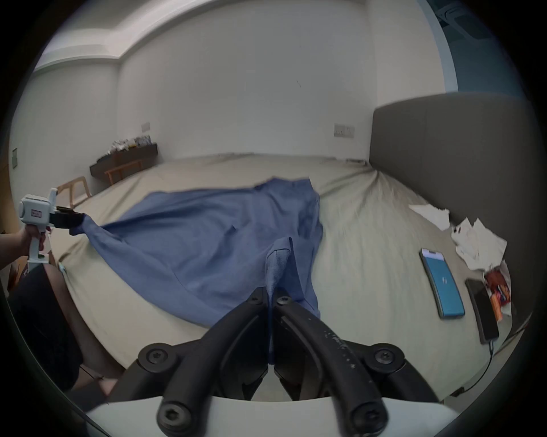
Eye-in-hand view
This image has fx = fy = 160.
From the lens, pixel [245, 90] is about 1.07 metres away.
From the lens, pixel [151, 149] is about 1.44 metres away.
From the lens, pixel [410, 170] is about 0.60 metres away.
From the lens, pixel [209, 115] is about 1.22 metres away.
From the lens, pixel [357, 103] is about 1.00 metres away.
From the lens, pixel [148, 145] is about 1.39 metres away.
